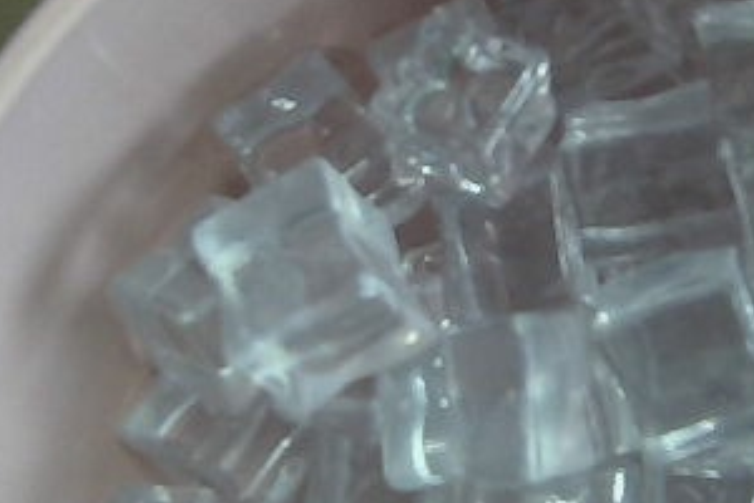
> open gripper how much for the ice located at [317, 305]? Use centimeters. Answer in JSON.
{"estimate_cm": 2.6}
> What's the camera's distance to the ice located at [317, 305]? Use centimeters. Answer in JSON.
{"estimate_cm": 14.6}
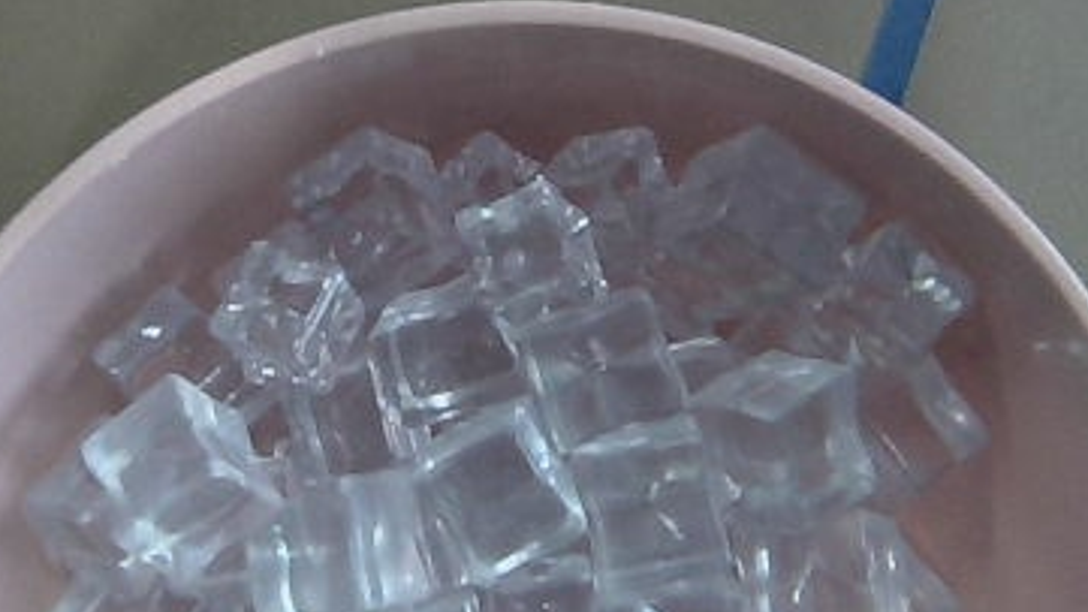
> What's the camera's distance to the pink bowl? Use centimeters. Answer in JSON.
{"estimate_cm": 23.2}
